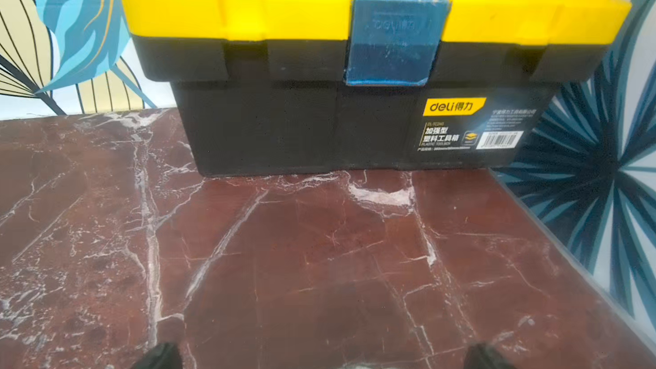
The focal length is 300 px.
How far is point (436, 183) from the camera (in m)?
0.310
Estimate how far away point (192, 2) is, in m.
0.188
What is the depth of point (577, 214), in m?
0.306
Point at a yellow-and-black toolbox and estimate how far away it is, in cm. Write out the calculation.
Position in the image: (362, 38)
Opposite edges: (136, 48), (606, 48)
Apparent size = 606 - 136 = 470 px
True size ≈ 34.2 cm
Depth = focal length * true size / apparent size = 300 * 34.2 / 470 = 21.8 cm
